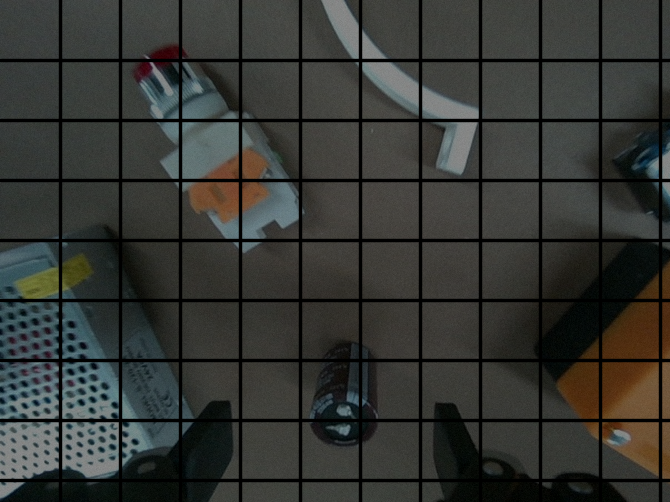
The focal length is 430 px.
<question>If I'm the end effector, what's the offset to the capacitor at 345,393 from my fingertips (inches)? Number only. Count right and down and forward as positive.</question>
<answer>0.2, -0.4, 0.7</answer>
